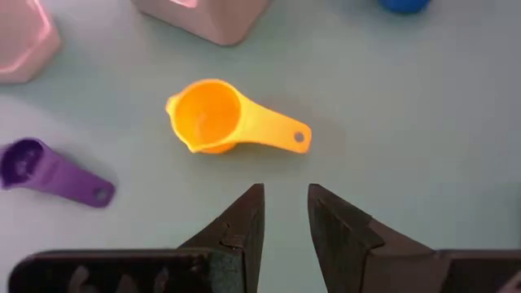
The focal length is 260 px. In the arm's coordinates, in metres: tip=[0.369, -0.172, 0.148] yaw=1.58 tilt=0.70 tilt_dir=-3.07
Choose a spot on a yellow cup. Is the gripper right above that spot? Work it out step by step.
Yellow cup: at (217, 119)
Going straight down, the gripper lands at: (282, 223)
Error right in the image: about -0.068 m
Error up in the image: about 0.111 m
Image right, in the arm's axes = (cos(yaw), sin(yaw)) = (cos(1.58), sin(1.58)) = (-0.009, 1.000)
Image up, in the arm's axes = (-sin(yaw), cos(yaw)) = (-1.000, -0.009)
Move = error right * image right + error up * image up = -0.068 * (-0.009, 1.000) + 0.111 * (-1.000, -0.009) = (-0.110, -0.069) m
Target = tip + move = (0.369, -0.172) + (-0.110, -0.069) = (0.259, -0.241) m
Distance to move = sqrt((-0.110)^2 + (-0.069)^2) = 0.130 m
Lined up (within 0.02 m)? 0.130 >= 0.02, so no
